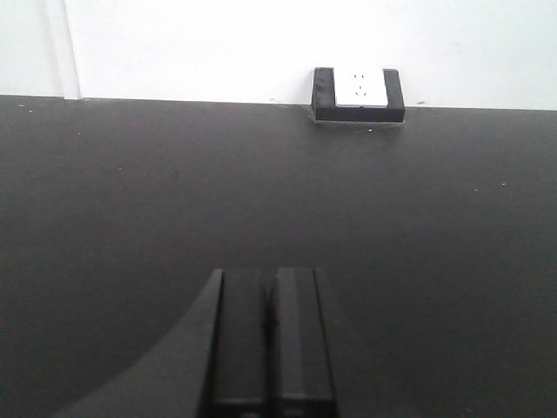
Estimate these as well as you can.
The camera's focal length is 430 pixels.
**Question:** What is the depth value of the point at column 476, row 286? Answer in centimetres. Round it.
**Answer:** 35 cm, roughly.

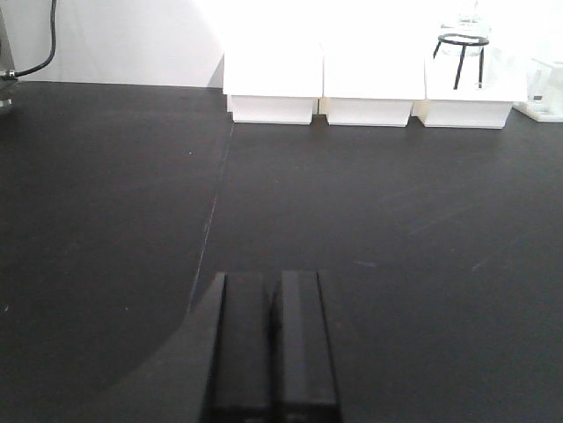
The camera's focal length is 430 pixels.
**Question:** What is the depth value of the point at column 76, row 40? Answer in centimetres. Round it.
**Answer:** 84 cm, roughly.

